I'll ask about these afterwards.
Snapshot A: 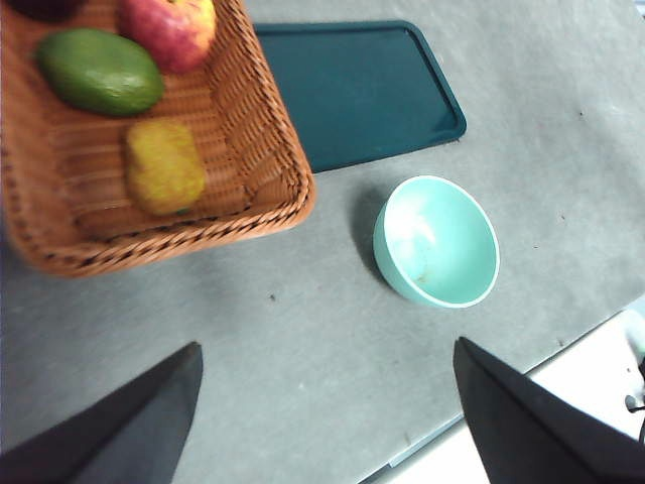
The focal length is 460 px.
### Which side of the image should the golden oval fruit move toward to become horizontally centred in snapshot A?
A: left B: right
B

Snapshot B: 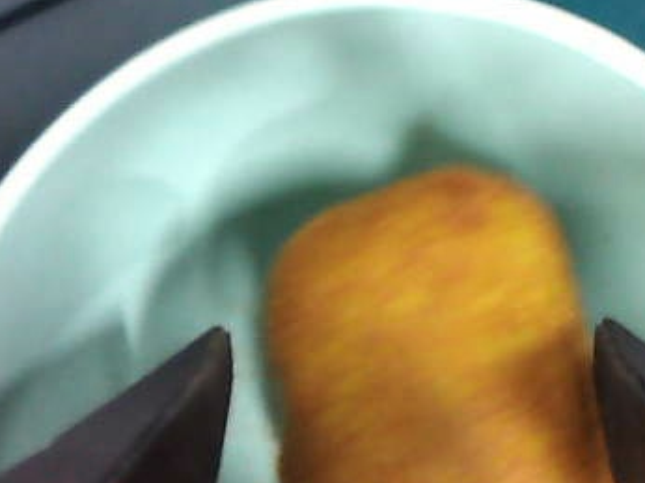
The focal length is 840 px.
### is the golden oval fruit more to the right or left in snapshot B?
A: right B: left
A

